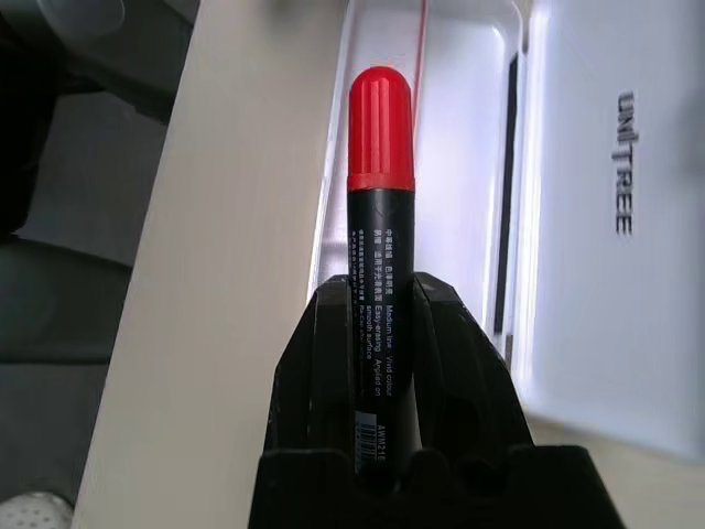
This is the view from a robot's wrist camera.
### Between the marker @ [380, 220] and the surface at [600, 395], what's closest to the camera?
marker @ [380, 220]

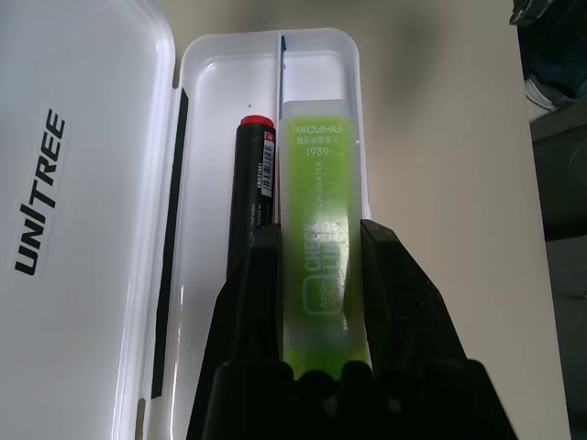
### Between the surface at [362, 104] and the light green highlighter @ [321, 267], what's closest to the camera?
light green highlighter @ [321, 267]

